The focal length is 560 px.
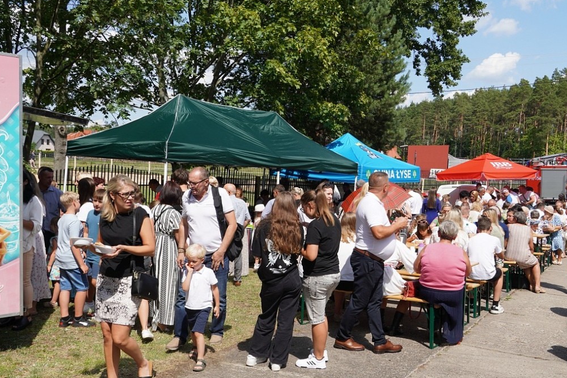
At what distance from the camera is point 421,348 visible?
608cm

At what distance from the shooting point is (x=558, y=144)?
73049 millimetres

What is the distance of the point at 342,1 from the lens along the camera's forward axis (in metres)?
19.3

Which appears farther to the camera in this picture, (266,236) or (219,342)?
(219,342)

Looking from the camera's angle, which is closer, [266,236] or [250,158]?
[266,236]

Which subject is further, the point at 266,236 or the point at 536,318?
the point at 536,318

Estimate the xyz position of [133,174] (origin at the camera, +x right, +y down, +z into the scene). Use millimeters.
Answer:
(-4867, -464, 18391)

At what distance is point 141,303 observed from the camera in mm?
6149

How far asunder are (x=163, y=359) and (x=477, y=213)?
775cm

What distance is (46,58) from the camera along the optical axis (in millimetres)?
16326

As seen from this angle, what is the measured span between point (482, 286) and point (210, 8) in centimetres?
1257

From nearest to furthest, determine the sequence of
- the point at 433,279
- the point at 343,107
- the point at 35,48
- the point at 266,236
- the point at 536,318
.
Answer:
the point at 266,236, the point at 433,279, the point at 536,318, the point at 35,48, the point at 343,107

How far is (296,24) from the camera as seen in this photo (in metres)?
17.5

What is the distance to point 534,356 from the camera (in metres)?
5.96

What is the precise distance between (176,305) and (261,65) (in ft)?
43.5

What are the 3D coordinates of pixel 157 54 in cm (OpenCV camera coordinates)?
(-344, -369, 1555)

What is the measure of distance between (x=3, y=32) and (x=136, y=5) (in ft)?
12.9

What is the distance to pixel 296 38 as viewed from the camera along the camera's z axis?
1697 centimetres

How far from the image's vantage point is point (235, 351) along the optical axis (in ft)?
18.9

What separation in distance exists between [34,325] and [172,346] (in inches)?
75.7

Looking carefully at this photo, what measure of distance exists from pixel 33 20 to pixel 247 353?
42.0 ft

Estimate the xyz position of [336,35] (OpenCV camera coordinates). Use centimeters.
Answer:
(186, -531, 1958)

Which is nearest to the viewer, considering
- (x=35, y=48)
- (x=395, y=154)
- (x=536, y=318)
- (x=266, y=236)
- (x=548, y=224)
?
(x=266, y=236)
